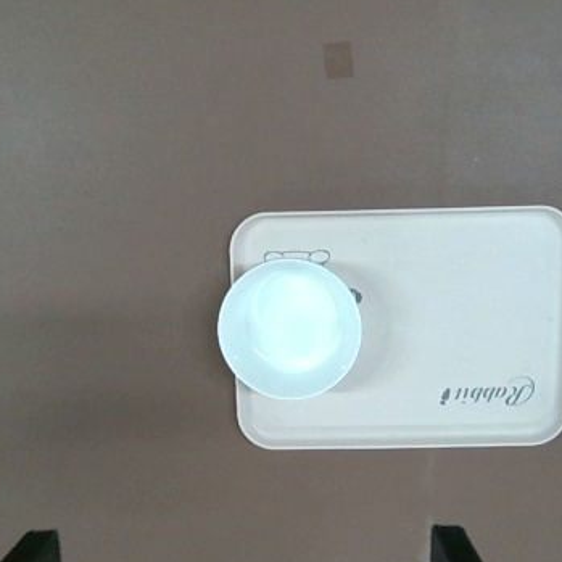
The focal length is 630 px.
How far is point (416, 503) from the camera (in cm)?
59.5
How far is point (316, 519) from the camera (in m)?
0.601
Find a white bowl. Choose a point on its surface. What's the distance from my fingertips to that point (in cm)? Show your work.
Where the fingertips would meet: at (249, 539), depth ~ 16.4 cm
White bowl: at (289, 316), depth ~ 55.3 cm
Forward = object depth - fingertip depth = 55.3 - 16.4 = 38.9 cm
Right of the fingertips ~ 1.1 cm
Down from the fingertips ~ -5.1 cm
Distance = sqrt(forward**2 + right**2 + down**2) = sqrt(38.9**2 + 1.1**2 + (-5.1)**2) = 39.2 cm
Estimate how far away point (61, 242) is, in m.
0.568
